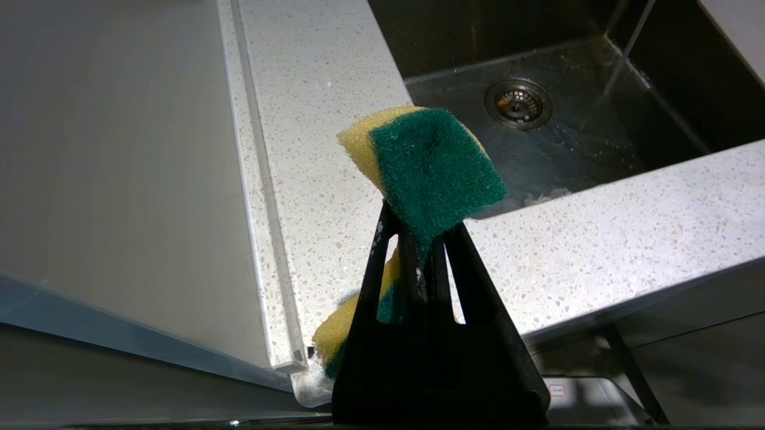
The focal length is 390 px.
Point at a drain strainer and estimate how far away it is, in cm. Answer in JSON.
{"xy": [519, 103], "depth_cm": 66.9}
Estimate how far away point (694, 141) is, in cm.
61.5
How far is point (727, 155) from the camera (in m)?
0.351
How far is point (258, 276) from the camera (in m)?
0.270
